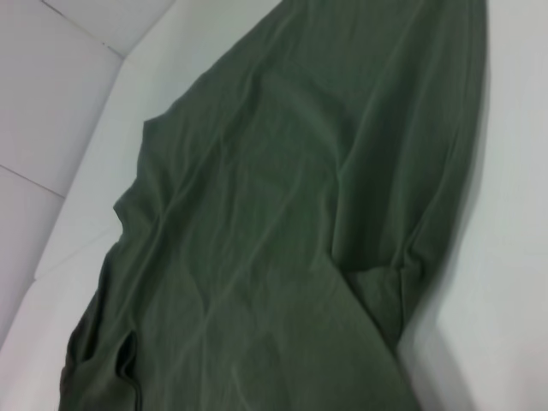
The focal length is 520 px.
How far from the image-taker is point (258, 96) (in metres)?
0.542

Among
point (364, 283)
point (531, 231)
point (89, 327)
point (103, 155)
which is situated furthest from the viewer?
point (103, 155)

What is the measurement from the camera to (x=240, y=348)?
0.352m

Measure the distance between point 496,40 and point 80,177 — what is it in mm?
881

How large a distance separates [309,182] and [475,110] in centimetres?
13.3

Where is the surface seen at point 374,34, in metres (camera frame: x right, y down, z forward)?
(0.078, -0.142, 0.425)

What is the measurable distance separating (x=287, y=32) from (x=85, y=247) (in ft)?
1.432

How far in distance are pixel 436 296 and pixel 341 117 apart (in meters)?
0.187

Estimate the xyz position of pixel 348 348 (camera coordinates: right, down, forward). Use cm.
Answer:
(3.7, 7.4, 27.5)

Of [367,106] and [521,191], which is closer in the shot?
[521,191]

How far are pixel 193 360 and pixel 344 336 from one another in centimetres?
15.4

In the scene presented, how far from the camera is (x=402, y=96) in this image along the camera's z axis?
353mm

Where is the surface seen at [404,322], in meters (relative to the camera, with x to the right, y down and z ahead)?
(0.062, 0.056, 0.257)

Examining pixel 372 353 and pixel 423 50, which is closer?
pixel 372 353

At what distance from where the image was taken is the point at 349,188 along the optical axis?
0.342m

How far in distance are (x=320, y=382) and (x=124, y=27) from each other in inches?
42.77

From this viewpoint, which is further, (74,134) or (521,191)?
(74,134)

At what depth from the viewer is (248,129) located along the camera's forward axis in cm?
51.9

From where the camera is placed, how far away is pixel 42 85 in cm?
108.9

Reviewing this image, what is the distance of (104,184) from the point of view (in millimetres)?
860

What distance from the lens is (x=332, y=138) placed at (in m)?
0.394

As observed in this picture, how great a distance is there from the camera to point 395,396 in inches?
9.39

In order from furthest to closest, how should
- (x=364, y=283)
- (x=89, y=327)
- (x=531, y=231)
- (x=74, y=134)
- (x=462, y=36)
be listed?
(x=74, y=134)
(x=89, y=327)
(x=462, y=36)
(x=364, y=283)
(x=531, y=231)
